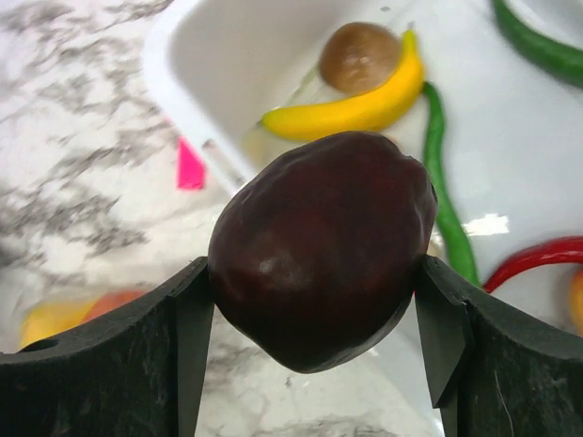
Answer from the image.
Side to side, the width of the dark red-brown fruit at pixel (322, 232) is about 6.2 centimetres.
The estimated depth of the dark red-brown fruit at pixel (322, 232) from the camera is 11.1 centimetres.
